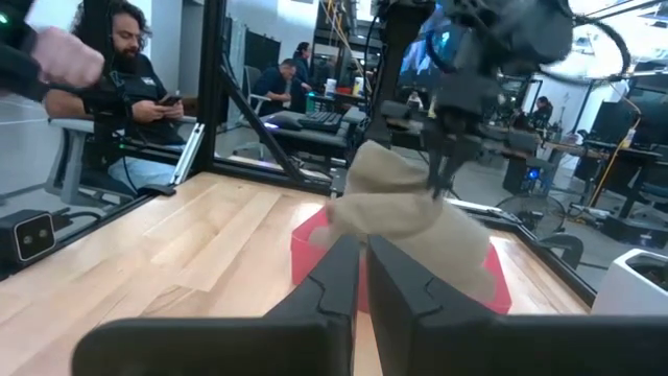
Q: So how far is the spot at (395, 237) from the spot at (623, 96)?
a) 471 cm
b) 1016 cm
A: a)
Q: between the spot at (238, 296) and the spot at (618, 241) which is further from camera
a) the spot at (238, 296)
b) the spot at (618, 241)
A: b)
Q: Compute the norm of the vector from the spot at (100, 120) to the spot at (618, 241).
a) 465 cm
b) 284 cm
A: a)
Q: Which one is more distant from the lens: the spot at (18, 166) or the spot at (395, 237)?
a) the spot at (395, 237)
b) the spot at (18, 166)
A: b)
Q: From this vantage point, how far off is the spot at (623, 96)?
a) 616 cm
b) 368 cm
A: b)
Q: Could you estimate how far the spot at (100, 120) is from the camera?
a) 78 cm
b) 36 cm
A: a)
